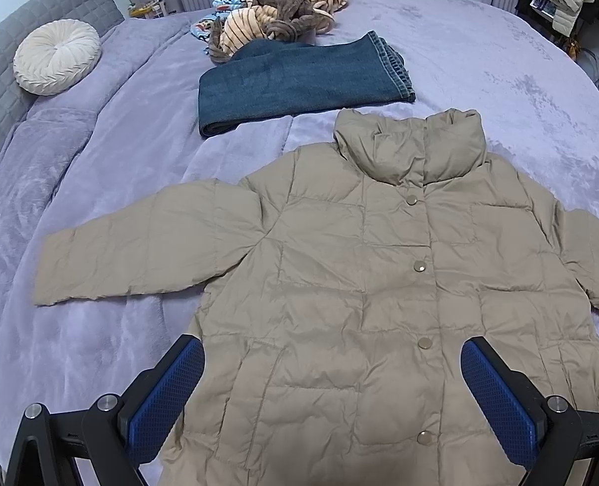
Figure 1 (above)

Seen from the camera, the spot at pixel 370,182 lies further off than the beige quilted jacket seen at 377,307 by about 10.6 cm.
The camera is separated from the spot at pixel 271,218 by 41.9 cm.
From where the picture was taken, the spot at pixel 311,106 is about 54.6 cm away.
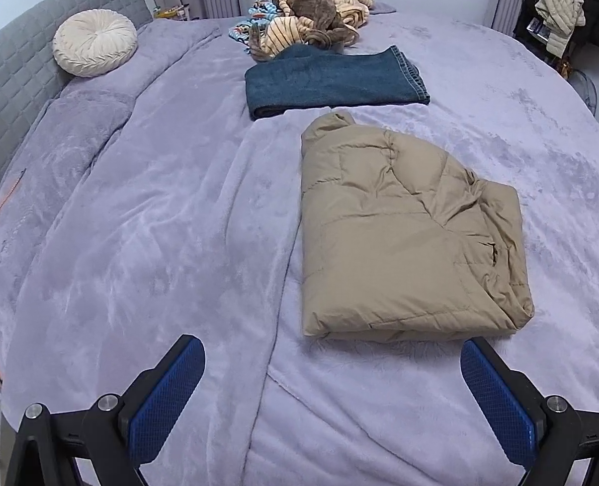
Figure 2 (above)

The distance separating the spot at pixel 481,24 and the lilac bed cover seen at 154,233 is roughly 214.9 cm.
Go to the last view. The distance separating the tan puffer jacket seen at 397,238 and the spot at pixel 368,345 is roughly 14.2 cm.
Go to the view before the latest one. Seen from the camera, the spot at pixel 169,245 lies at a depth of 39.7 cm.
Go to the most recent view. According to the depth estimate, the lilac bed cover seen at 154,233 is 48.9 cm from the camera.
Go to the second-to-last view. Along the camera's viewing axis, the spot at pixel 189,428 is 28.8 cm out.
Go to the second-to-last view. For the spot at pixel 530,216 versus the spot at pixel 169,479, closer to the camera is the spot at pixel 169,479.
